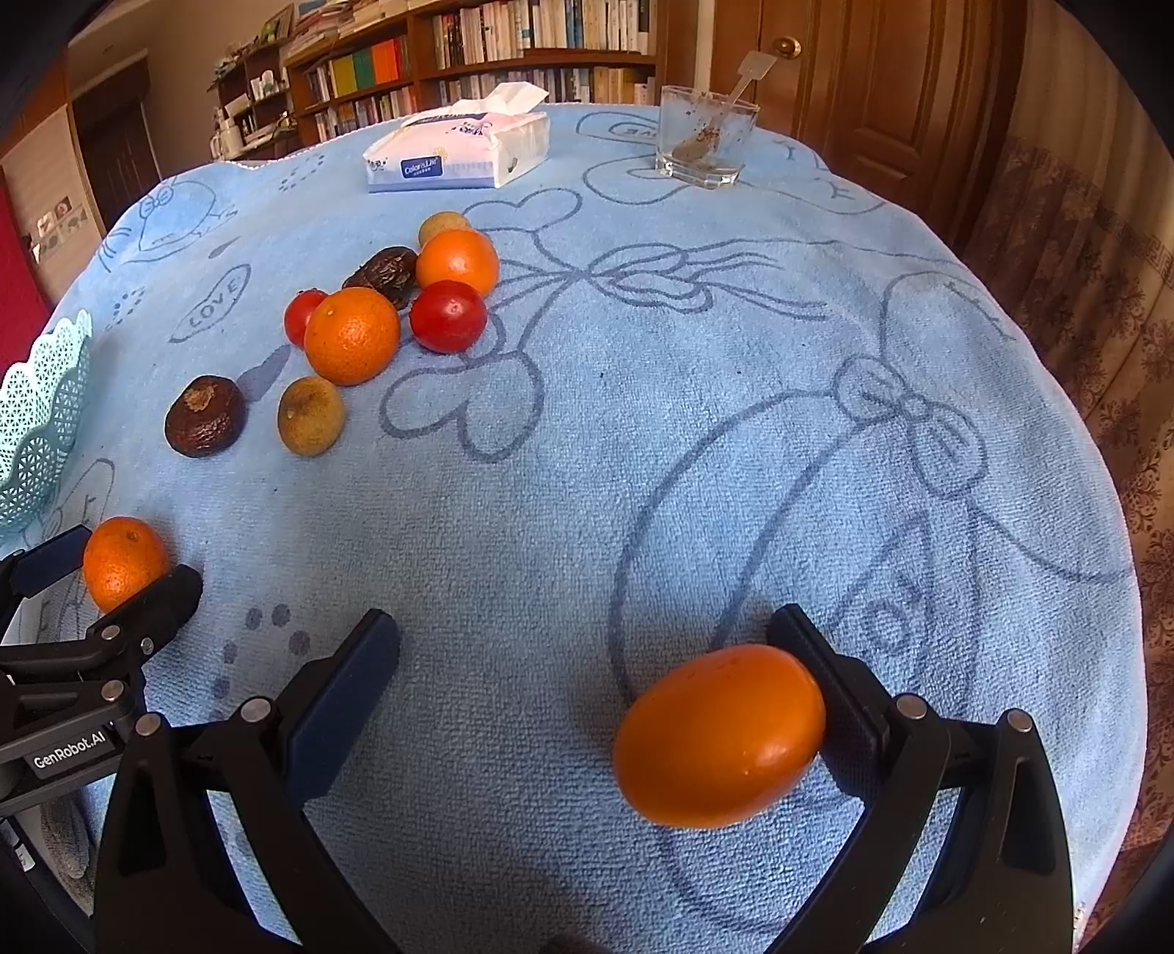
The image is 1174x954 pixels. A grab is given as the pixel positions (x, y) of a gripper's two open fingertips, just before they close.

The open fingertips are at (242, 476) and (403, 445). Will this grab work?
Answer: No

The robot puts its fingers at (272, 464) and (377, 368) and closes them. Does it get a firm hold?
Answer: No

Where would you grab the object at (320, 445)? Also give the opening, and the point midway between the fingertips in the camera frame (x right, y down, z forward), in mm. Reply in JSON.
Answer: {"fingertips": [[249, 443], [402, 411]], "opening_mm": 68, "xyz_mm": [-94, -20, 141]}

